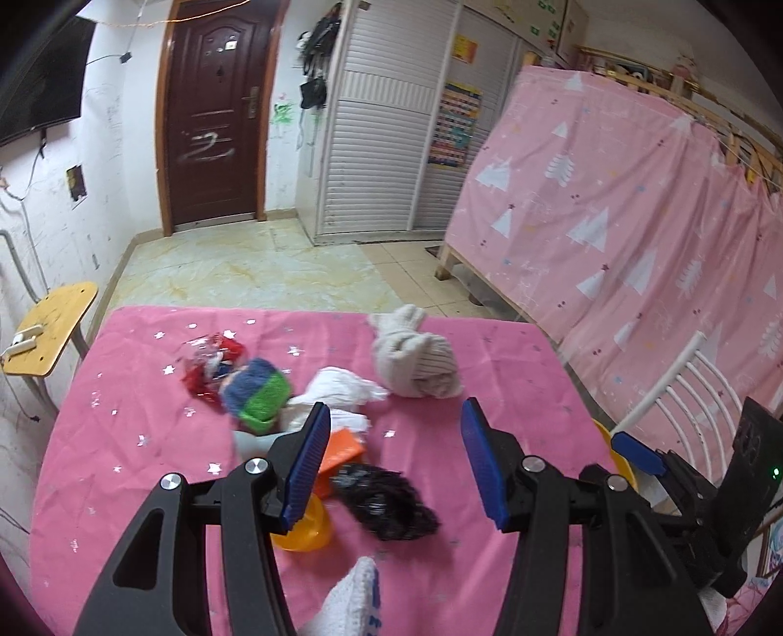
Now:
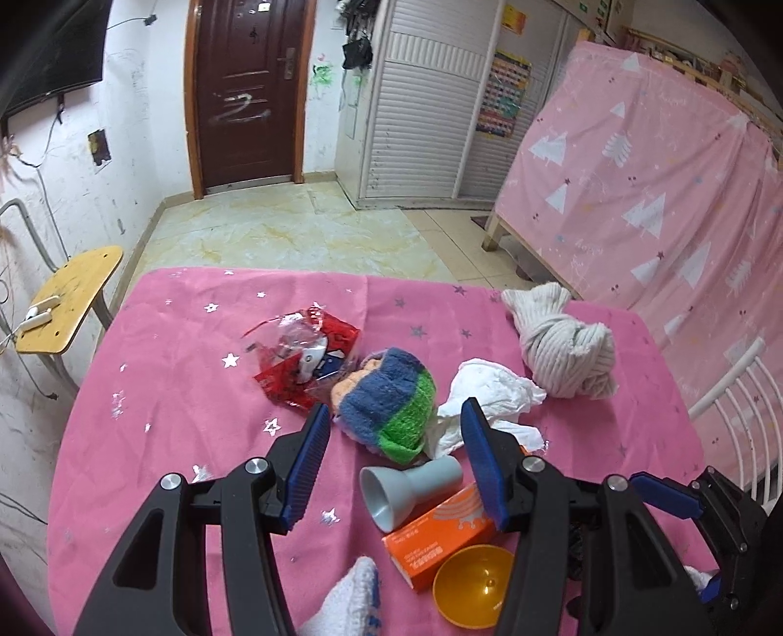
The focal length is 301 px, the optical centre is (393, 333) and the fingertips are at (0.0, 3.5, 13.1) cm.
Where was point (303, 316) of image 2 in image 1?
[209, 338]
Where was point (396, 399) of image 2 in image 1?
[251, 387]
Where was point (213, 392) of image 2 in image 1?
[158, 393]
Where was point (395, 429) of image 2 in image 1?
[250, 407]
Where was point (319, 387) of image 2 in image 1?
[215, 383]
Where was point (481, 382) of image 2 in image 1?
[325, 382]
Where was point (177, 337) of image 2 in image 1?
[136, 355]
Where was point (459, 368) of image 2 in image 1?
[316, 373]
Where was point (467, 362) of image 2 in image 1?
[322, 369]
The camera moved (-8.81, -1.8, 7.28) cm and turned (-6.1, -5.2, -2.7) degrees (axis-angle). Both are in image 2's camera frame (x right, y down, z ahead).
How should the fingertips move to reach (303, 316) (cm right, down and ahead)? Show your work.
In image 1: (209, 338)
Lens distortion: too large to triangulate
Depth by eye ≈ 16.8 cm
Right of the camera ≈ -5.2 cm
Down from the camera ≈ -0.9 cm
From the fingertips = (right, down, depth) − fingertips = (-5.2, -0.9, 16.8) − (0.0, 3.5, 13.1) = (-5.2, -4.4, 3.7) cm
If I closed now, would that point be between the fingertips? no
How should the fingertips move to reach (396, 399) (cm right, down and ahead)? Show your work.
In image 1: (251, 387)
Lens distortion: too large to triangulate
Depth by eye ≈ 14.2 cm
Right of the camera = (x − centre x) × depth ÷ focal length = (396 − 393) × 14.2 ÷ 301 = 0.1 cm
Down from the camera = (y − centre y) × depth ÷ focal length = (399 − 333) × 14.2 ÷ 301 = 3.1 cm
From the fingertips = (right, down, depth) − fingertips = (0.1, 3.1, 14.2) − (0.0, 3.5, 13.1) = (0.1, -0.4, 1.1) cm
If I closed now, would that point be between the fingertips? maybe
